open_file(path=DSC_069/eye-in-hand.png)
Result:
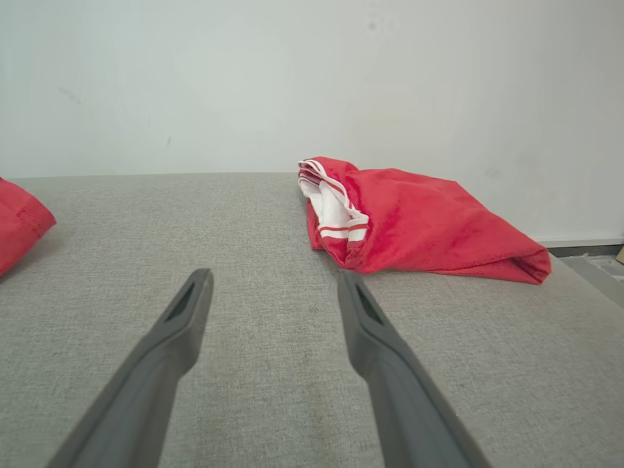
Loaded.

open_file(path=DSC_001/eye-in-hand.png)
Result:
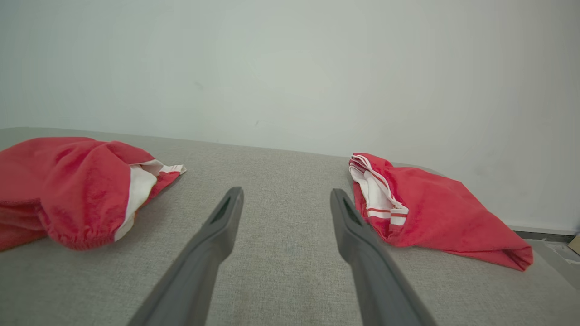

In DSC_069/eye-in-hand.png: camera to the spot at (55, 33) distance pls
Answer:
Roughly 18.4 in.
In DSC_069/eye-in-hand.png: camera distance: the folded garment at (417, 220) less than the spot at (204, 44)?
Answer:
Yes.
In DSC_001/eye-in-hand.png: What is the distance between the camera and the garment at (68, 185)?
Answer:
Roughly 6.6 in.
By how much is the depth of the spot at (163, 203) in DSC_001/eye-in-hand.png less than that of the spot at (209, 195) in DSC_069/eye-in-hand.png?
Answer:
3.7 in.
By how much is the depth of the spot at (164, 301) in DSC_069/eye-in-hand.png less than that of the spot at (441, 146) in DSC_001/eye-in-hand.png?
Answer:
17.9 in.
